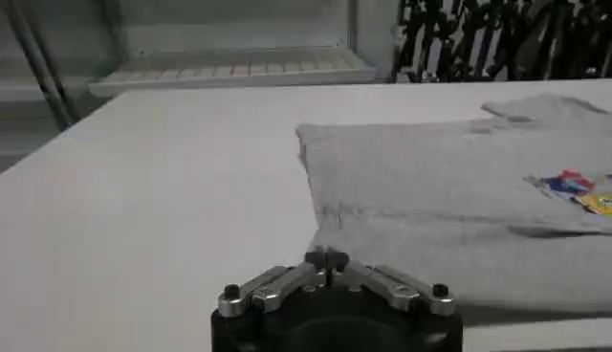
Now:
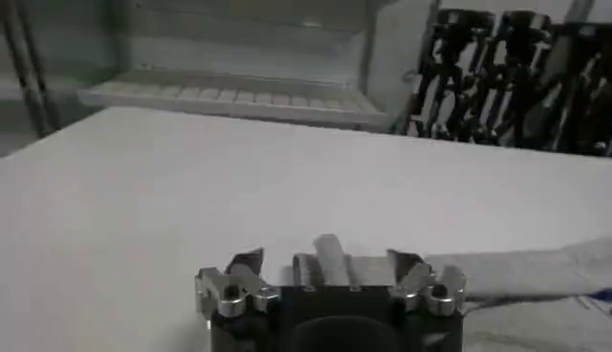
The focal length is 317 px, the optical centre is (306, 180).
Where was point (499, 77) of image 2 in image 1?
[486, 16]
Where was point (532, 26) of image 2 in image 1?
out of view
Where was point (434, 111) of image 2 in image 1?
[423, 60]
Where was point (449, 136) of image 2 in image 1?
[440, 80]
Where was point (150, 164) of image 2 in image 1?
[169, 132]
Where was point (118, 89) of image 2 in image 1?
[123, 79]
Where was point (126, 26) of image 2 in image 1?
[120, 17]
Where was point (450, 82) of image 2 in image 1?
[437, 29]
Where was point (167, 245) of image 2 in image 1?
[195, 184]
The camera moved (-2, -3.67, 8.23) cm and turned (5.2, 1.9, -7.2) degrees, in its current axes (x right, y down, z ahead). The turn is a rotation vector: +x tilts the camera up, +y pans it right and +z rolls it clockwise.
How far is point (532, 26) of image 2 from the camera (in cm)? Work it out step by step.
Match in image 1: out of view, so can't triangulate
Depth ~ 107.8 cm
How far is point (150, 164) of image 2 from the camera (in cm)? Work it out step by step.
Match in image 1: (169, 132)
Lens distortion: small
Corrected for the turn = (169, 132) rotated by (-5.2, -1.9, 7.2) degrees = (163, 143)
Disparity in y = 143 - 164 = -21 px
Pixels from centre = 143 - 180 = -37 px
Depth = (focal length * move down - pixels from centre * move ahead) / disparity = (317 * (-3.67) - (-37) * 8.23) / (-21) = (-1163.39 - (-304.51)) / (-21) = -858.88 / (-21) = 40.9 cm
